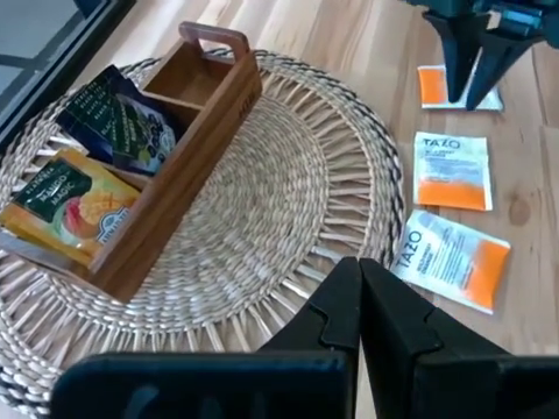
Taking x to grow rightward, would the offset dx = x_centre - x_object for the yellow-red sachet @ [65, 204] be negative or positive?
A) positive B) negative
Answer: A
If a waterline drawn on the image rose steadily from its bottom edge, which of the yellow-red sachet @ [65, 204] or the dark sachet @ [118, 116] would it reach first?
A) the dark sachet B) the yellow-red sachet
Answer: B
